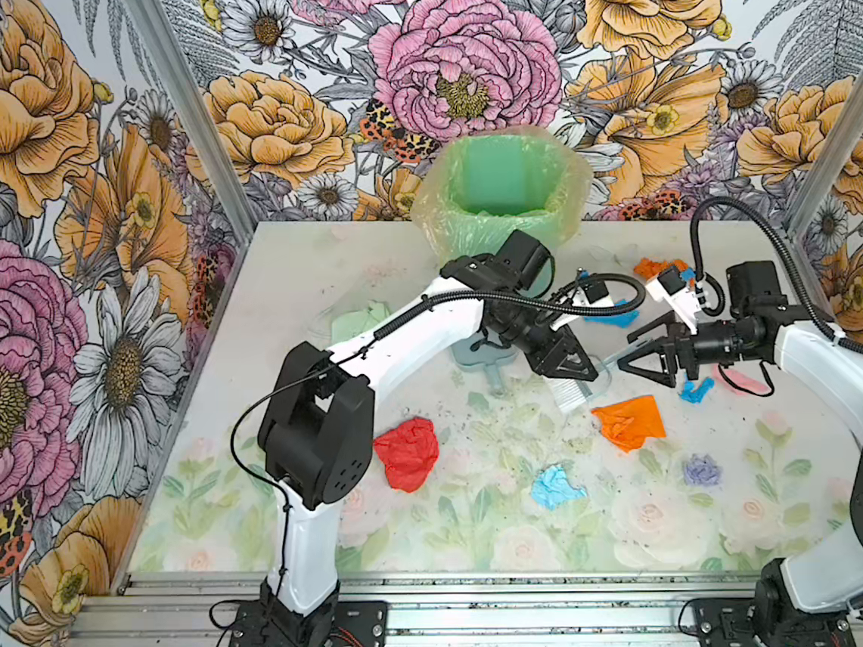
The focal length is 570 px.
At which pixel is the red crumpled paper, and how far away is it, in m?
(408, 450), 0.887 m
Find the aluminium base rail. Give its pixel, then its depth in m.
(560, 642), 0.756 m
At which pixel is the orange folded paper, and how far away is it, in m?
(628, 424), 0.913 m
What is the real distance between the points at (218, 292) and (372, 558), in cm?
63.6
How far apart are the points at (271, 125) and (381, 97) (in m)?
0.222
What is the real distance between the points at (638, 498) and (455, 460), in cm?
28.7
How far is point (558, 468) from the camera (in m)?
0.880
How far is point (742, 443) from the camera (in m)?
0.935
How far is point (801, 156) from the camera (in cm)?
115.3
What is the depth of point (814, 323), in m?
0.612
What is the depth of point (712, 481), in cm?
86.0
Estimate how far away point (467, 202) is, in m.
1.048
